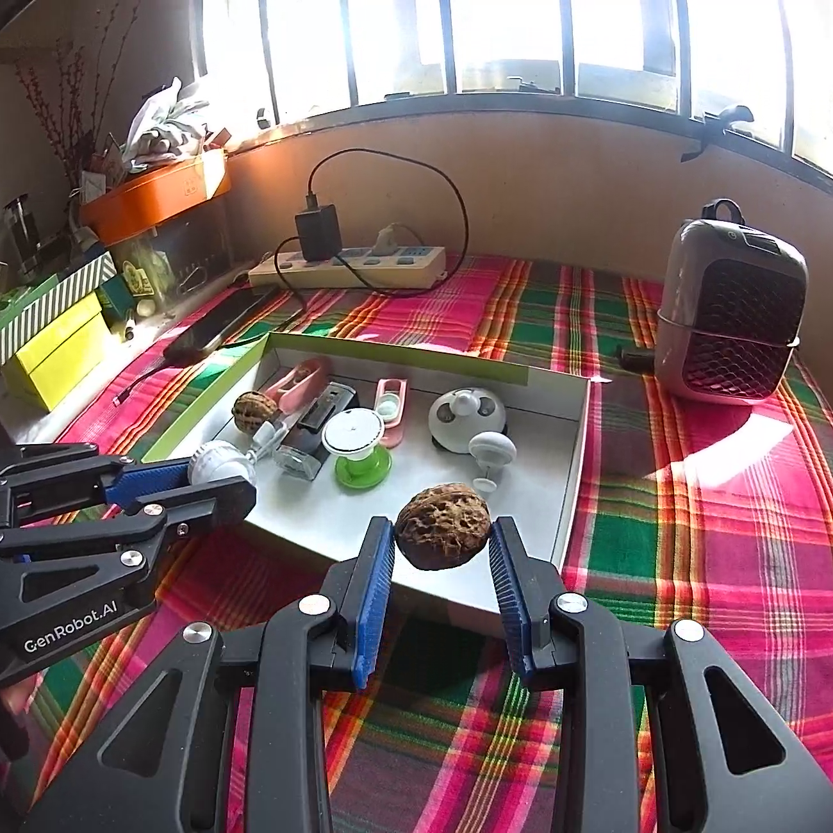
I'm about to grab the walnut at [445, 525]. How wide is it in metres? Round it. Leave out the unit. 0.03
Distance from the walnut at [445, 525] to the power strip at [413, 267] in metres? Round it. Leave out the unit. 0.35
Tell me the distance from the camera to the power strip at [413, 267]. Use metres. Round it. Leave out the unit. 0.39
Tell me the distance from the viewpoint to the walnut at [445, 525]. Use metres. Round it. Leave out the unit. 0.11
